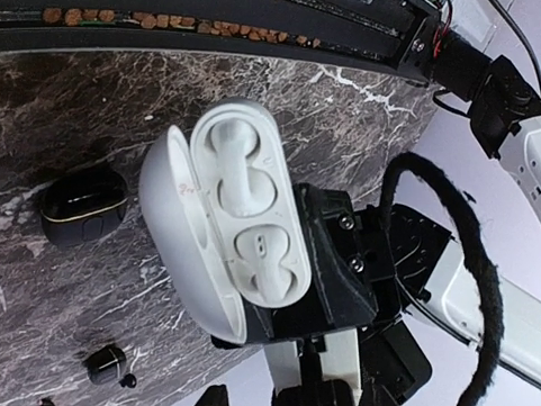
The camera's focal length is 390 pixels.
When you look at this photo, can you tell me which of the two, the point at (192, 325) or the point at (96, 272), is positioned farther away from the camera that took it?
(a) the point at (192, 325)
(b) the point at (96, 272)

(a) the point at (192, 325)

please estimate depth for the point at (296, 225)
(a) 109mm
(b) 882mm
(c) 439mm
(d) 218mm

(a) 109mm

Taking depth into account, what's the distance between the point at (214, 35) and the point at (92, 372)?
(a) 332mm
(b) 707mm
(c) 156mm

(a) 332mm

